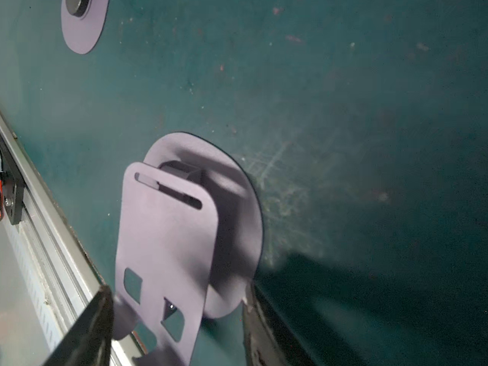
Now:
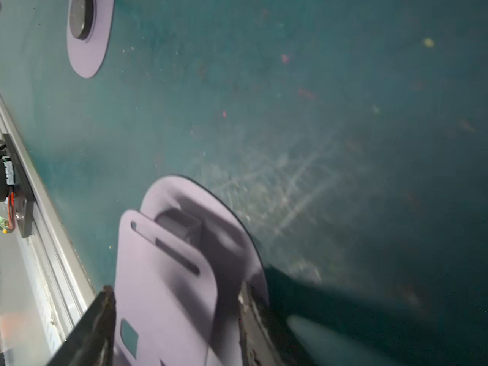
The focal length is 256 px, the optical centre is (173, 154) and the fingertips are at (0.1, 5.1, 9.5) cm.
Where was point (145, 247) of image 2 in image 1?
[148, 194]
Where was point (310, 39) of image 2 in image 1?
out of view
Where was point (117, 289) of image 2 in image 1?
[120, 241]
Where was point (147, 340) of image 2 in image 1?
[150, 281]
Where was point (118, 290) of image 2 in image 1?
[121, 242]
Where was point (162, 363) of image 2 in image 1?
[166, 300]
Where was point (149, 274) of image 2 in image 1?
[152, 220]
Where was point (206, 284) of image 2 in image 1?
[207, 214]
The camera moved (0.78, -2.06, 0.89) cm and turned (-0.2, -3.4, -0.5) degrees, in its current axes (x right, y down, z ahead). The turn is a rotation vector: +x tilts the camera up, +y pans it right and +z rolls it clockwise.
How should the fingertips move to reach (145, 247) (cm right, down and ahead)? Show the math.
Match in image 1: (148, 194)
Lens distortion: small
With the camera's turn undone = (148, 194) rotated by (0.2, 3.4, 0.5) degrees = (163, 193)
Shift in y = 193 - 247 = -54 px
Pixels from centre = 193 - 154 = 39 px
Depth = (focal length * move down - pixels from centre * move ahead) / shift = (256 * (-2.06) - 39 * 0.89) / (-54) = (-527.36 - 34.71) / (-54) = -562.07 / (-54) = 10.4 cm
Right of the camera ~ -1.1 cm
Down from the camera ~ 3.5 cm
From the fingertips = (right, down, depth) - fingertips = (-1.1, 3.5, 10.4) - (0.1, 5.1, 9.5) = (-1.2, -1.6, 0.9) cm
If I closed now, would that point be between the fingertips? maybe
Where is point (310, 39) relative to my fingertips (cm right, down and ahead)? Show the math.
Match in image 1: out of view, so can't triangulate
Estimated depth ~ 7.9 cm
Right of the camera ~ 4.2 cm
Down from the camera ~ -3.3 cm
From the fingertips = (right, down, depth) - fingertips = (4.2, -3.3, 7.9) - (0.1, 5.1, 9.5) = (4.1, -8.4, -1.6) cm
If I closed now, would that point be between the fingertips? no
